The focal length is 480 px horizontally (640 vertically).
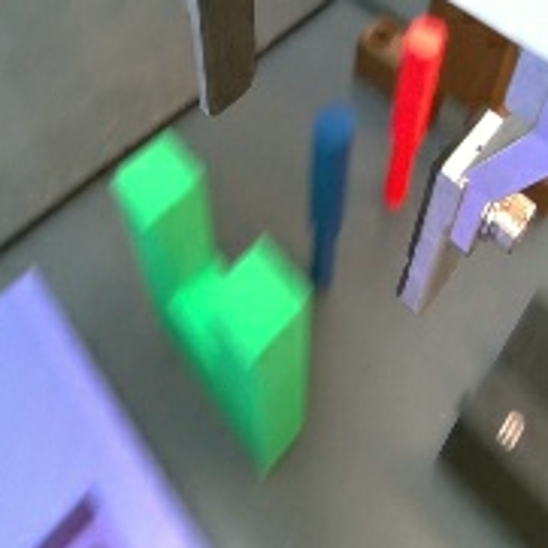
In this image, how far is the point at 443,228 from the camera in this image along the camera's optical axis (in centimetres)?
11.2

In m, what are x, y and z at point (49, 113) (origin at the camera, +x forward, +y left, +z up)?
(0.335, 0.158, 0.085)

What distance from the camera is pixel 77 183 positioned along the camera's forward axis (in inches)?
13.70

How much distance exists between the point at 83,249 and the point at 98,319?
4.7 cm

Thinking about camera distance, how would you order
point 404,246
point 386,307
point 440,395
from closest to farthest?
1. point 440,395
2. point 386,307
3. point 404,246

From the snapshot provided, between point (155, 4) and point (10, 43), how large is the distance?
0.107 metres

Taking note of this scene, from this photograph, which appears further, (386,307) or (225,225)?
(225,225)

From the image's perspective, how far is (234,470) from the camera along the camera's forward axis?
25.9cm

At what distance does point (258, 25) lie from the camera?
41.3cm

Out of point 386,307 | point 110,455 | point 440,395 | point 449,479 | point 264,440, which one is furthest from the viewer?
point 386,307

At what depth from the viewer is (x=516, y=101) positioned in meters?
0.092

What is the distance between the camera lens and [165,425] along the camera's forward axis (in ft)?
0.889

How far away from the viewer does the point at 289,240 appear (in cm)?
33.0

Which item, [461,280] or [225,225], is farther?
[225,225]

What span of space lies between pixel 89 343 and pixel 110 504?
0.377ft

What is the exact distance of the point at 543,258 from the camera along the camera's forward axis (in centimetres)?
31.9

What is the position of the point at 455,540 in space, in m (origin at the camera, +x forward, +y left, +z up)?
(0.240, -0.093, -0.102)

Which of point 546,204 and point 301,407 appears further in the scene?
point 546,204

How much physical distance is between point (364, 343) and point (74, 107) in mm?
240

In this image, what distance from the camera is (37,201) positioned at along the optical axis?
0.335 metres

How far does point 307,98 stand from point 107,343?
8.68 inches

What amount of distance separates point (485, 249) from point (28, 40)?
0.332 metres

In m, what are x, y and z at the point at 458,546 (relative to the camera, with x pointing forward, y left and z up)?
(0.239, -0.094, -0.104)
